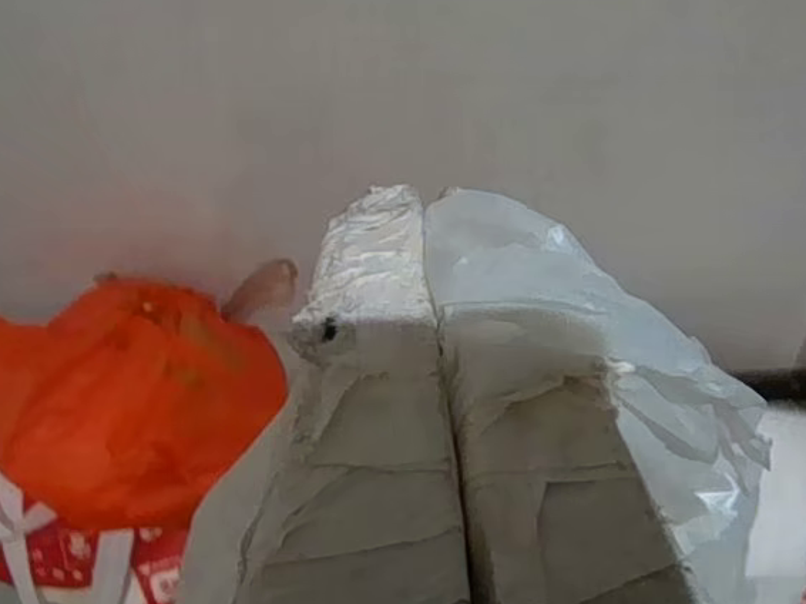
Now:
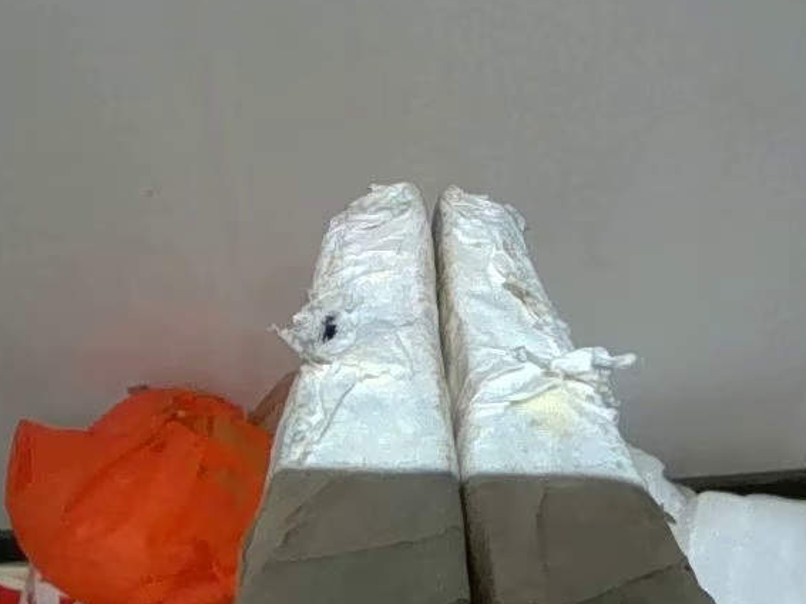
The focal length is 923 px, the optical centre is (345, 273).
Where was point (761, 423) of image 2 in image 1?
[750, 326]
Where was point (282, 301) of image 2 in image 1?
[257, 191]
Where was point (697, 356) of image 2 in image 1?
[692, 259]
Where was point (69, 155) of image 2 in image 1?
[17, 28]
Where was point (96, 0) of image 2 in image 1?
out of view
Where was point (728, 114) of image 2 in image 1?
[757, 6]
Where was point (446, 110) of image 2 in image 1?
out of view
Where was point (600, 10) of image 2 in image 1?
out of view
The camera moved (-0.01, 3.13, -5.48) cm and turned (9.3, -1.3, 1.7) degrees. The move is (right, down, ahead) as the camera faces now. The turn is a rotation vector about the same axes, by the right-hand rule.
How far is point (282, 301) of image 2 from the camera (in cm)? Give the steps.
Match in image 1: (257, 191)
Lens distortion: small
Without the rotation = (257, 191) rotated by (-9.3, 1.3, -1.7) degrees = (278, 343)
Disparity in y = 343 − 301 = 42 px
Pixels from centre = 343 − 273 = 70 px
Depth = (focal length × move down − pixels from centre × move ahead) / disparity = (923 × 3.13 − 70 × (-5.48)) / 42 = (2888.99 − (-383.6)) / 42 = 3272.59 / 42 = 77.9 cm
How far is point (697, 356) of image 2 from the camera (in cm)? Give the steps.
Match in image 1: (692, 259)
Lens distortion: small
Without the rotation = (692, 259) rotated by (-9.3, 1.3, -1.7) degrees = (721, 399)
Disparity in y = 399 − 356 = 43 px
Pixels from centre = 399 − 273 = 126 px
Depth = (focal length × move down − pixels from centre × move ahead) / disparity = (923 × 3.13 − 126 × (-5.48)) / 43 = (2888.99 − (-690.48)) / 43 = 3579.47 / 43 = 83.2 cm
